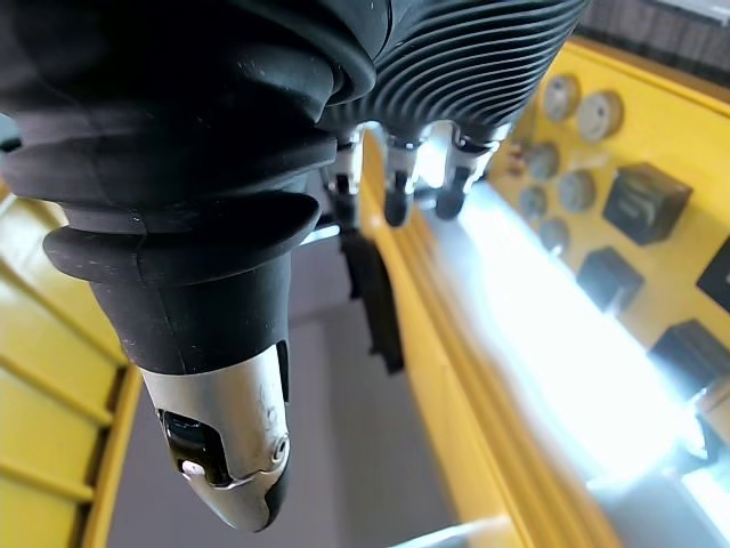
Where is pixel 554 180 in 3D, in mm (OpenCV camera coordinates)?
(460, -247, 798)

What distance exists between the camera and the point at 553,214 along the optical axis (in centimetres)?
82.0

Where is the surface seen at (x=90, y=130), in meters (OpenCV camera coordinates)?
(-0.035, -0.021, 0.046)

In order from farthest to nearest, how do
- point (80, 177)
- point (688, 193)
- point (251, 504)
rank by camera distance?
point (688, 193) > point (251, 504) > point (80, 177)

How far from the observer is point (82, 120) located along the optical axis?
4.5 cm

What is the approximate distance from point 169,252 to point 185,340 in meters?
0.017

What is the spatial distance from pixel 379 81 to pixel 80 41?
0.228ft

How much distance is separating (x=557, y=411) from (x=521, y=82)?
256 mm

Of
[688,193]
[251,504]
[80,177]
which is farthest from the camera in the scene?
[688,193]

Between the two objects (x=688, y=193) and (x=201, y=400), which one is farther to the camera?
(x=688, y=193)

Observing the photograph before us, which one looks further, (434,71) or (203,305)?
(434,71)

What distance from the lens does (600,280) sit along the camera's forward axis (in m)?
0.718

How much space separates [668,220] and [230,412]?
2.394 ft

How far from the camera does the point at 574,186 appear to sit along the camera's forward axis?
748 millimetres

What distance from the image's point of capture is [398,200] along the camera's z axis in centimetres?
17.8

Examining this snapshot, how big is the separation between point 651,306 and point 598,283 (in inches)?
4.61

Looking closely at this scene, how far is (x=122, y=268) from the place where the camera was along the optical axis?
5.4cm

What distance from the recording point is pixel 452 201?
0.565 ft

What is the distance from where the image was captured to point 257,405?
2.77 inches

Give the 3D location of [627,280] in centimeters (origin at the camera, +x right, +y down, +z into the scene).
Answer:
(51.6, -1.5, 65.4)

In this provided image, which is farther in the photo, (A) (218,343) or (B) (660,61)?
(B) (660,61)

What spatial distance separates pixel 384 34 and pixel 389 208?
0.121 m

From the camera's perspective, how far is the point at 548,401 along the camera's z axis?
276 mm
